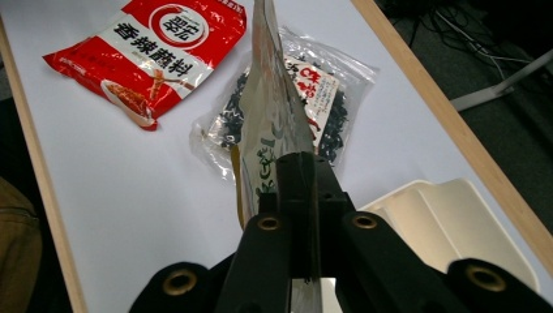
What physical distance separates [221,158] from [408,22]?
1.72 m

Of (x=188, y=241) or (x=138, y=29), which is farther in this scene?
(x=138, y=29)

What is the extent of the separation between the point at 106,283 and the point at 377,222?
0.29 m

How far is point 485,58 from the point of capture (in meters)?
1.66

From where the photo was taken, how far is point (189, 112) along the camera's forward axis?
35.3 cm

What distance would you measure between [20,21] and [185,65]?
207 mm

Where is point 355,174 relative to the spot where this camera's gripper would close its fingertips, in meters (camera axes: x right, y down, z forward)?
(0.095, 0.017, 0.261)

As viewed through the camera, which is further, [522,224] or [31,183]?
[522,224]

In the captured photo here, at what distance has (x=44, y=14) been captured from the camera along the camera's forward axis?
0.36 m

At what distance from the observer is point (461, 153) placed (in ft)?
1.41

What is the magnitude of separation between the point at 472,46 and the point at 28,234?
2.12 m

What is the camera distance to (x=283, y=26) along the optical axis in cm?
44.5

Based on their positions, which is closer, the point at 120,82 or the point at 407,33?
the point at 120,82

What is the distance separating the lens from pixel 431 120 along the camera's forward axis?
441 mm

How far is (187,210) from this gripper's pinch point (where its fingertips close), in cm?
22.8

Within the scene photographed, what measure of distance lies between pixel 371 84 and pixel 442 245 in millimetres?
251

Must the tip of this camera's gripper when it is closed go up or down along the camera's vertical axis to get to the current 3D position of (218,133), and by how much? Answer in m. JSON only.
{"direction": "up", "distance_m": 0.033}

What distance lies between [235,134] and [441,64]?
162.3cm

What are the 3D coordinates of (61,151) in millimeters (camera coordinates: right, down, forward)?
(-230, -5, 302)

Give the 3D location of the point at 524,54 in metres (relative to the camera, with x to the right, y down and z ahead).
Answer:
(1.506, -0.620, 1.706)

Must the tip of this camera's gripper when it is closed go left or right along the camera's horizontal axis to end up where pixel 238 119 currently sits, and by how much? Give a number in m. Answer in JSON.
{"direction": "left", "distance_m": 0.054}

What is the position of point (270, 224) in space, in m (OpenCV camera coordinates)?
(-0.001, 0.017, 0.072)

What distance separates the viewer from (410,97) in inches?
17.74

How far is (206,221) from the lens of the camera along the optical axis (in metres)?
0.31

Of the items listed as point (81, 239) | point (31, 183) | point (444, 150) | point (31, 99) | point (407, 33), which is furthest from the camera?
point (407, 33)

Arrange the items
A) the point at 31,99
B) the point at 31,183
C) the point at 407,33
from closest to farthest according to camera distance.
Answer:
the point at 31,99
the point at 31,183
the point at 407,33

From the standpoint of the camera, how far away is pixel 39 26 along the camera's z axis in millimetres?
352
